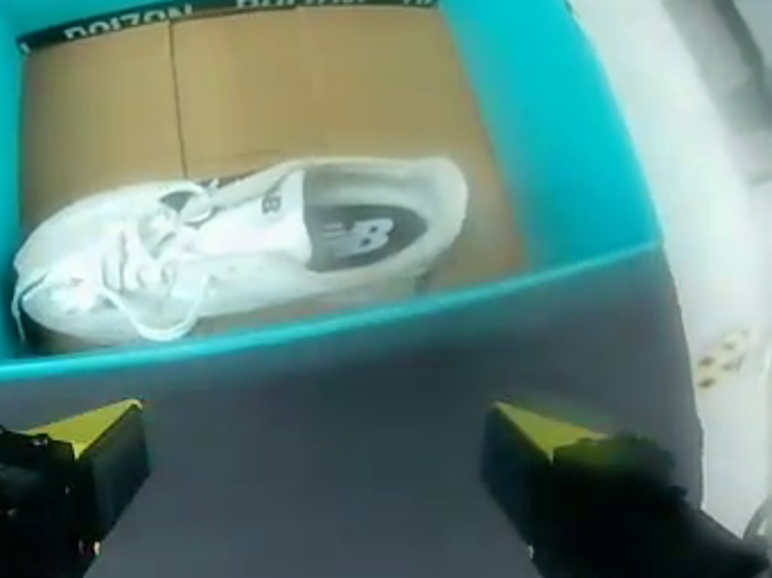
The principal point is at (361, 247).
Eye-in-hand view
**Question:** quick one: x, y, z of the white shoe from the camera in cm? axes x right, y forward, z up.
**Answer:** -4.2, 24.0, -0.3

